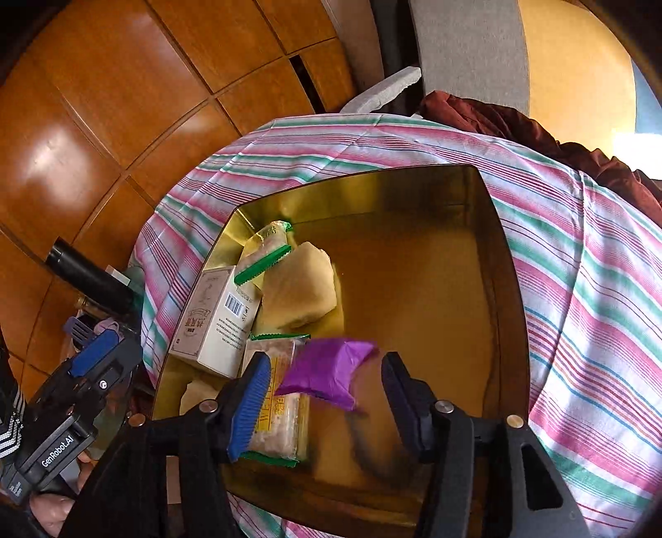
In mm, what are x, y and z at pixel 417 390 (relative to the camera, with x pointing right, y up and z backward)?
(33, -36, -82)

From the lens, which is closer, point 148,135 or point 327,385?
point 327,385

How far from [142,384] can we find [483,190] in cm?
49.0

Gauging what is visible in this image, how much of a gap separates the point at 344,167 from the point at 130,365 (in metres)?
0.345

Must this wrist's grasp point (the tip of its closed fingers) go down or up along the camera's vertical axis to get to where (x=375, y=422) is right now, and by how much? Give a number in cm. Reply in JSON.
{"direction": "down", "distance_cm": 5.9}

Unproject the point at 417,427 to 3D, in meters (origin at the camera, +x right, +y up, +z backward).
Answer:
(0.028, -0.042, -0.066)

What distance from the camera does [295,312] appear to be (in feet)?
0.664

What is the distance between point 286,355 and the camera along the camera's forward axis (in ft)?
0.619

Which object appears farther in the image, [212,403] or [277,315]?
[277,315]

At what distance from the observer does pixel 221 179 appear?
504 mm

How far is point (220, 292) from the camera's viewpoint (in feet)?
0.703

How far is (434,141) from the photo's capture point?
0.294 m

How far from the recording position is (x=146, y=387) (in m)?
0.299

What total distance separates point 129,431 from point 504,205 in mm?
319

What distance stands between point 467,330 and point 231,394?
0.165 metres

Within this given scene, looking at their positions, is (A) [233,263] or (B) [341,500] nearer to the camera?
(B) [341,500]

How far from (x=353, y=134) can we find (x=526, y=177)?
289 millimetres

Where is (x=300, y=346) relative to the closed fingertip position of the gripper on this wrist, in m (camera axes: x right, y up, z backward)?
(-0.021, -0.008, -0.065)

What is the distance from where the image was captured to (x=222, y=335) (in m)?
0.209

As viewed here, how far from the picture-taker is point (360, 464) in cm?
15.0

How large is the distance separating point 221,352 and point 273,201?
177mm

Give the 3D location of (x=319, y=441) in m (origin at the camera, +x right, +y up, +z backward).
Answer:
(-0.005, -0.116, -0.169)

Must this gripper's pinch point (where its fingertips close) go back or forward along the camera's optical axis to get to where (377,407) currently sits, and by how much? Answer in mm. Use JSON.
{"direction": "forward", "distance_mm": 39}

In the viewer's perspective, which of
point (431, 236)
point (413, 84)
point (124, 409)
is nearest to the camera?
point (431, 236)

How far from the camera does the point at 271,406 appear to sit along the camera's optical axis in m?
0.170

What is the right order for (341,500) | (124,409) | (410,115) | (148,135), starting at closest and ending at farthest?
(341,500) → (124,409) → (148,135) → (410,115)

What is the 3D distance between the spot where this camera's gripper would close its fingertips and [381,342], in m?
0.076
